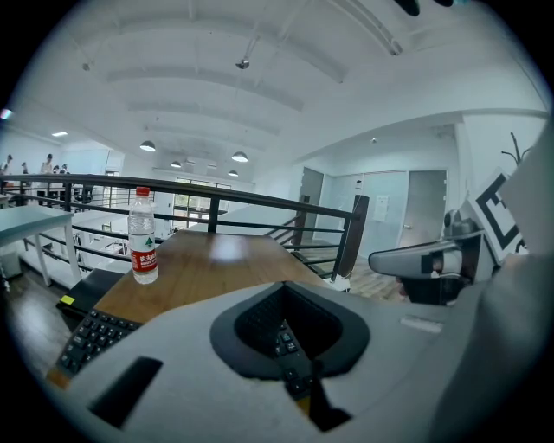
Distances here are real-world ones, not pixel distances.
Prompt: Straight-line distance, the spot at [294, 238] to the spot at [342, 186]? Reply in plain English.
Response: Roughly 245 cm.

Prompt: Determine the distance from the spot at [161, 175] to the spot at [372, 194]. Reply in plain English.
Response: They're about 806 cm apart.

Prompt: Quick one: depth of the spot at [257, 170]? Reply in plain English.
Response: I'd say 593 cm.

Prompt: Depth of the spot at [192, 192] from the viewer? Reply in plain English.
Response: Close to 73 cm.

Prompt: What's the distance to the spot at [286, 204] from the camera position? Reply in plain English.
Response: Roughly 103 cm from the viewpoint.

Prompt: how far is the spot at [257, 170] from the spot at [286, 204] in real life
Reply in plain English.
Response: About 551 cm, straight-line.

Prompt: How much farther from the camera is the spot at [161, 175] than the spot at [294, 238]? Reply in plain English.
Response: 171 cm more distance.

